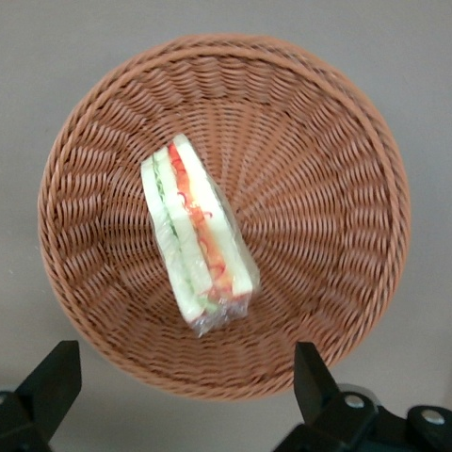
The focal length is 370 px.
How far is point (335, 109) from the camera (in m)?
0.279
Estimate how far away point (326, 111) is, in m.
0.287
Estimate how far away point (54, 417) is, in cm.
12.5
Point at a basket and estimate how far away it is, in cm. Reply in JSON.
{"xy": [328, 187], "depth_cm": 32.4}
